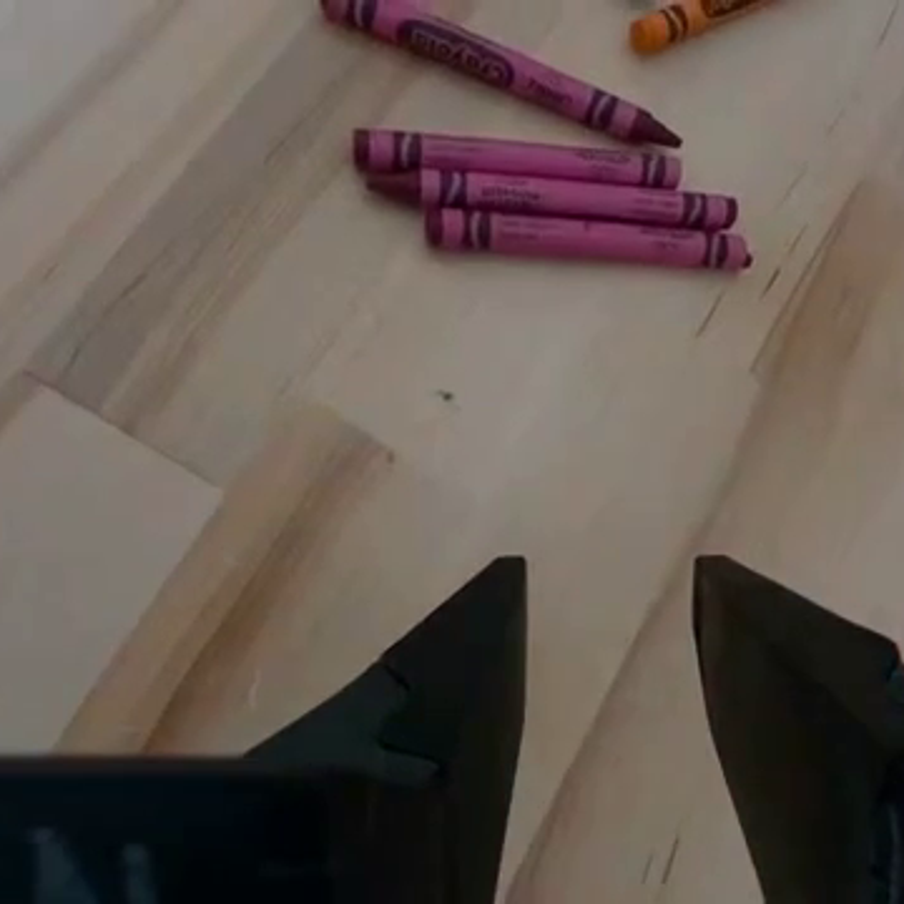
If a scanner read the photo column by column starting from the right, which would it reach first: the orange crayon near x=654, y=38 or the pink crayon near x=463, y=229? the orange crayon
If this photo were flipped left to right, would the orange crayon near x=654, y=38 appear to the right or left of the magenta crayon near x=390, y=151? left
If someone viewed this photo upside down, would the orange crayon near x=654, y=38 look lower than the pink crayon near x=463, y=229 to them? yes
